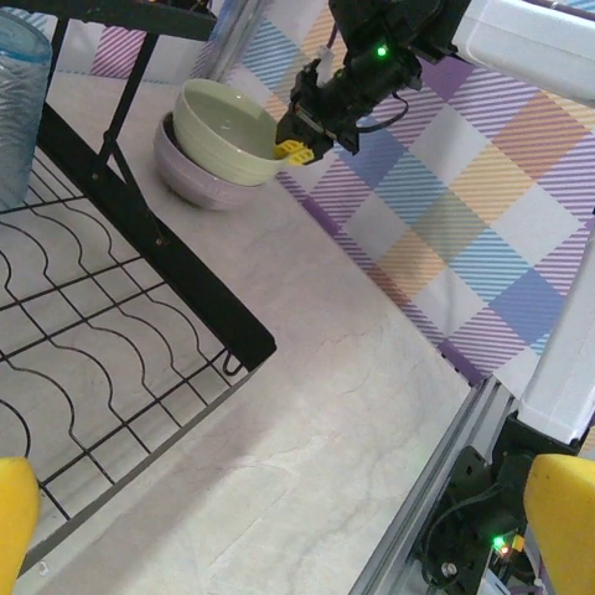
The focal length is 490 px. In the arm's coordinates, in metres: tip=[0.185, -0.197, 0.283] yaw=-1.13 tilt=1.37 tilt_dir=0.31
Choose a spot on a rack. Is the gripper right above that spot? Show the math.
Rack: at (65, 337)
Going straight down, the gripper lands: below the image
Error right in the image ≈ -0.048 m
Error up in the image ≈ 0.226 m
Image right, in the arm's axes = (cos(yaw), sin(yaw)) = (cos(-1.13), sin(-1.13)) = (0.427, -0.904)
Image up, in the arm's axes = (-sin(yaw), cos(yaw)) = (0.904, 0.427)
Move = error right * image right + error up * image up = -0.048 * (0.427, -0.904) + 0.226 * (0.904, 0.427) = (0.184, 0.140) m
New position = tip + move = (0.185, -0.197) + (0.184, 0.140) = (0.369, -0.057) m
Length of the move = sqrt(0.184^2 + 0.140^2) = 0.231 m
Lined up (within 0.02 m)? 0.231 >= 0.02, so no
